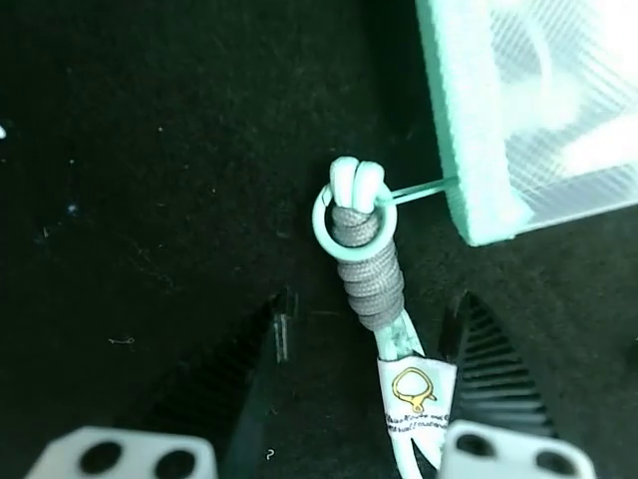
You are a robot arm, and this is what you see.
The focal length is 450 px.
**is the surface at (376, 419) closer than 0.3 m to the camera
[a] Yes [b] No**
[a]

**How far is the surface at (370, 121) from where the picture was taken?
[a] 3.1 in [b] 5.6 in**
[b]

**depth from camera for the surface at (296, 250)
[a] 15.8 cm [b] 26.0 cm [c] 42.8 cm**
[a]

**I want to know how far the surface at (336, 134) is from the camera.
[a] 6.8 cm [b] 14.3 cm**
[b]

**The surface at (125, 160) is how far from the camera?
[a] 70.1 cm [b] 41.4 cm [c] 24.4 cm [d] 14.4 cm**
[d]

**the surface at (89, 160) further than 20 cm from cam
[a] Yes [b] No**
[b]

